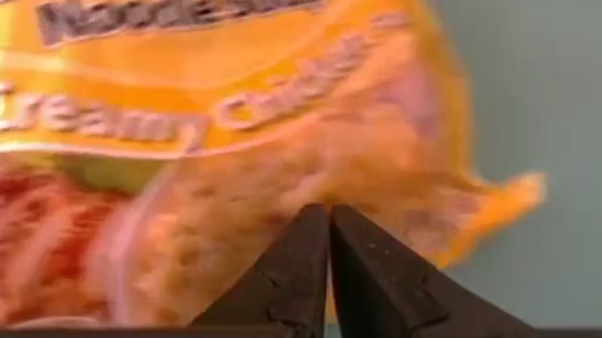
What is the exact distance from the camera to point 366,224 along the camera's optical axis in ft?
0.311

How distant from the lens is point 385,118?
0.363ft

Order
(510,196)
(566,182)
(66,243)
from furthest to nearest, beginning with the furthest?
(566,182) → (510,196) → (66,243)

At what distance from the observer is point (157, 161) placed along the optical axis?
9.8 cm

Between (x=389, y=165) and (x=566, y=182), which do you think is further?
(x=566, y=182)

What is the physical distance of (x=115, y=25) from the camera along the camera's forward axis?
9.6 cm

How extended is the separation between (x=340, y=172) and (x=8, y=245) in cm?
6.6

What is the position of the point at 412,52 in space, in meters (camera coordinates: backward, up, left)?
(-0.113, 0.027, -0.025)

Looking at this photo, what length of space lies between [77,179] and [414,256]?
2.50 inches

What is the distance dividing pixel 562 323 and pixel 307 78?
0.324 feet

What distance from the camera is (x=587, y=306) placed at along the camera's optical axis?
0.143m

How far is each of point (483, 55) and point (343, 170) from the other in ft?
0.318

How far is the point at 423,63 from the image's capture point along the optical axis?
0.114 metres

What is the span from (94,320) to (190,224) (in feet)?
0.081

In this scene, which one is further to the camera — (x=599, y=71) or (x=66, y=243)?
(x=599, y=71)

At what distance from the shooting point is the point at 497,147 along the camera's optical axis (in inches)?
6.32

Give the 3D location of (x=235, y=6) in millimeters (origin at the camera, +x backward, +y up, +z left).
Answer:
(-105, 35, 14)

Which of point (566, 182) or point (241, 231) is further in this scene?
point (566, 182)

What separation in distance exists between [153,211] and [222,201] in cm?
1.4

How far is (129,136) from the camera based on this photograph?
9.6 centimetres

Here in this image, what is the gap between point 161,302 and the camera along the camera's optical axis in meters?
0.096

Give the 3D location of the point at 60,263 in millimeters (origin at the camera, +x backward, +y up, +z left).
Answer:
(-92, -18, 45)

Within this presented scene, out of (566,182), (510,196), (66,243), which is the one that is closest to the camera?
(66,243)
